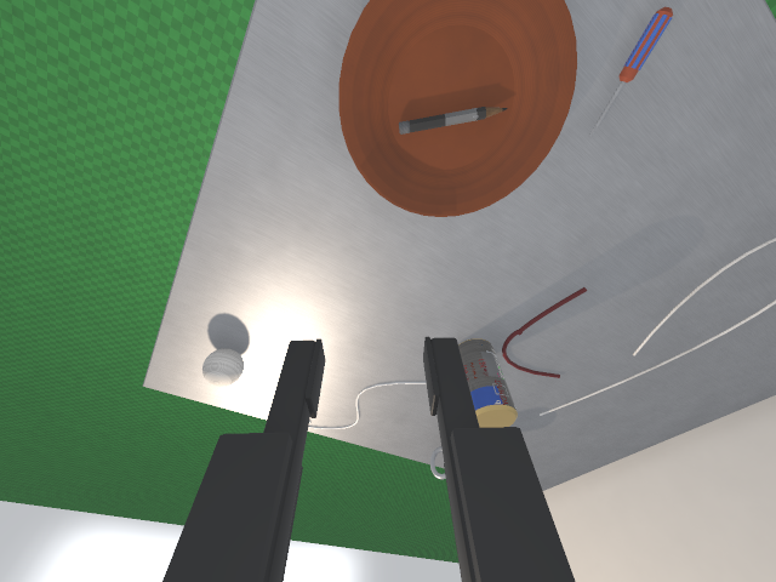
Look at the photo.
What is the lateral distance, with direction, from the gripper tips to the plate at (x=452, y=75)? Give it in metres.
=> 0.069 m to the right
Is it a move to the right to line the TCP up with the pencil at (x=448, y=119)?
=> yes
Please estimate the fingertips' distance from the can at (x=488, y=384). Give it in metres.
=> about 0.333 m
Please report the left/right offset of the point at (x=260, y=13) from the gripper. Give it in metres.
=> 0.090 m to the left
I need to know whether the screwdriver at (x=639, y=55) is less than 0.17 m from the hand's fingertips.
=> no
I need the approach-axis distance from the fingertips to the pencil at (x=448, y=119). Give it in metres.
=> about 0.226 m
